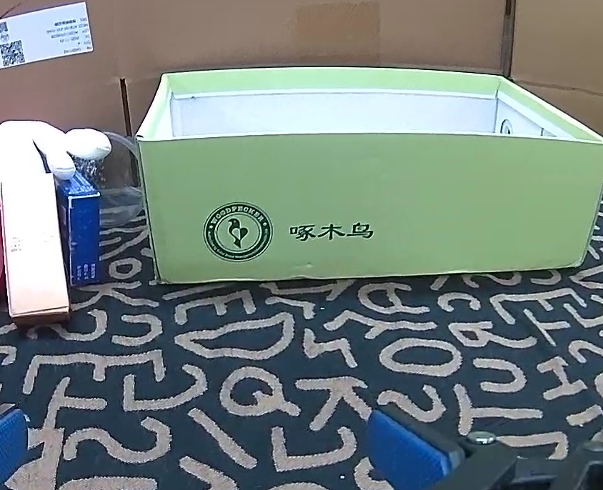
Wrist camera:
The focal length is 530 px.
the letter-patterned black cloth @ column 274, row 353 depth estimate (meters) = 0.246
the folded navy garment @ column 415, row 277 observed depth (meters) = no folded navy garment in this image
